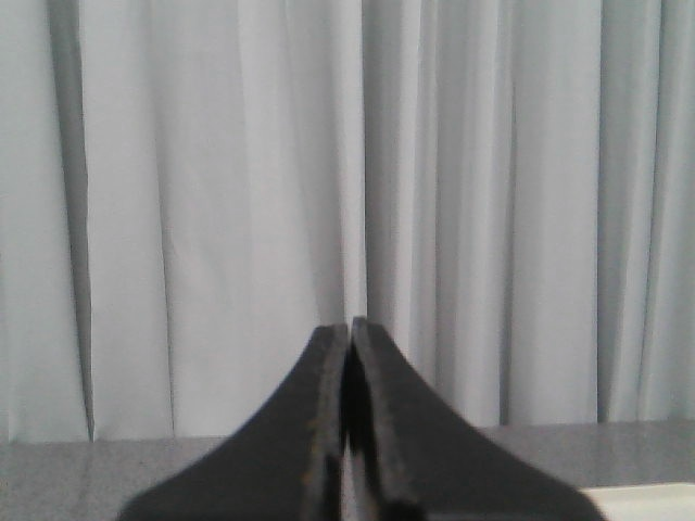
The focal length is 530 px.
How far is the point at (276, 252) to the spot at (642, 500)? Measure in millimeters. A rough figure will do.
=> 443
How much farther than the point at (101, 173) is the point at (628, 96) from the camera? Measure in millimeters. A rough figure will do.
=> 135
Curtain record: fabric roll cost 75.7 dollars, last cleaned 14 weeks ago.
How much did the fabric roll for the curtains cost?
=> 75.7 dollars
So how far away from us is the point at (276, 252) in this picture? Measure in millimeters. A rough figure will do.
=> 644
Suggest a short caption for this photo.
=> A gripper in front of long curtains
Who's farther from the camera here, the point at (598, 281) or the spot at (642, 500)?
=> point at (598, 281)
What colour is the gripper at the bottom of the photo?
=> Black
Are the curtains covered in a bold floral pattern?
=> No, they are plain.
